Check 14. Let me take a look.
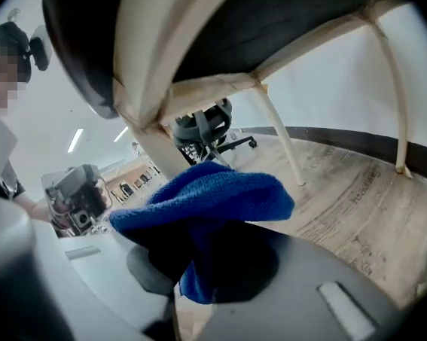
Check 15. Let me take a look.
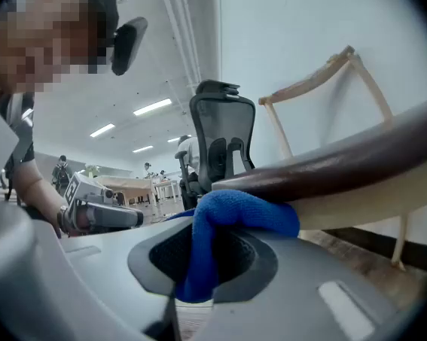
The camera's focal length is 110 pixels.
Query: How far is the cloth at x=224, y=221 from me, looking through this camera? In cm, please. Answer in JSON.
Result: {"result_cm": 8.1}
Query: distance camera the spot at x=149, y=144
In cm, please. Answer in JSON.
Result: {"result_cm": 526.5}
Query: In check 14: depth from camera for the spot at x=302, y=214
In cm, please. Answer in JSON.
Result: {"result_cm": 27.2}
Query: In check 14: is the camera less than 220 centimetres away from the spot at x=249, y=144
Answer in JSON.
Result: {"result": true}
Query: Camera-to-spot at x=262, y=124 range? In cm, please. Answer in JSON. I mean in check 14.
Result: {"result_cm": 91.4}
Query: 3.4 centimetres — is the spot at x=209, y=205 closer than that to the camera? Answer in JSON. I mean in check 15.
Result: {"result": false}
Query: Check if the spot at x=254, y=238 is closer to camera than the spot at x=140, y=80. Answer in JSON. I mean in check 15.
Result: {"result": true}
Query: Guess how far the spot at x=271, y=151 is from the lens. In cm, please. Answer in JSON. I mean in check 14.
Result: {"result_cm": 68.0}
